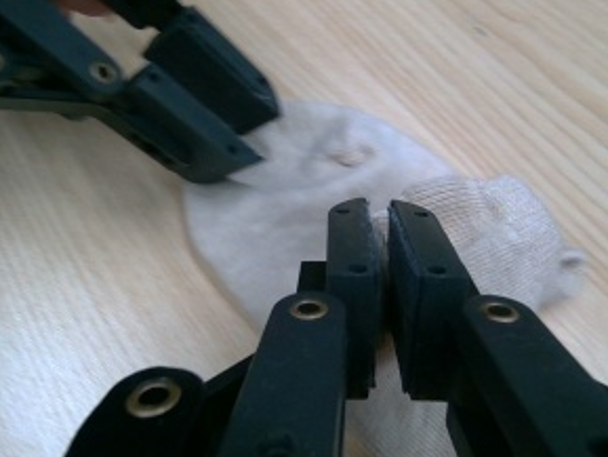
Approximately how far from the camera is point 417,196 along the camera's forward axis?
0.335 ft

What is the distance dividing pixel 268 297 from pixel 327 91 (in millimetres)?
88

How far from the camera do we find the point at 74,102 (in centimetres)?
10.9

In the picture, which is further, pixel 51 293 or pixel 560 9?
pixel 560 9

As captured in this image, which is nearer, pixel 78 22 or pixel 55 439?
pixel 55 439

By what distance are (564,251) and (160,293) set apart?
0.121 m

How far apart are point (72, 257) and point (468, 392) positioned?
113 mm

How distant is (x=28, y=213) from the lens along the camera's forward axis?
141 mm

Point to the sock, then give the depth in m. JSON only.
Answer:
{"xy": [316, 196], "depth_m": 0.133}

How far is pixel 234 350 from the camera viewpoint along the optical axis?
123mm

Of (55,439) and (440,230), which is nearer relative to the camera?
(440,230)

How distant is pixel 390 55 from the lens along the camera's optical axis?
0.186 m

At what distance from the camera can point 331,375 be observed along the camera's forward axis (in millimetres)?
57

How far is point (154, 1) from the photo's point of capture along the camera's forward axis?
13.3cm

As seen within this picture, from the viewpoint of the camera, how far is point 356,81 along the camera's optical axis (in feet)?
0.581

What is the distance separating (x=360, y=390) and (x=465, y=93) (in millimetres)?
140

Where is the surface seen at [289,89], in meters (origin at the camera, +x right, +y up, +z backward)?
(-0.005, 0.052, -0.173)

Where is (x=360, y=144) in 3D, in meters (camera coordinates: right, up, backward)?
(0.019, 0.027, -0.147)
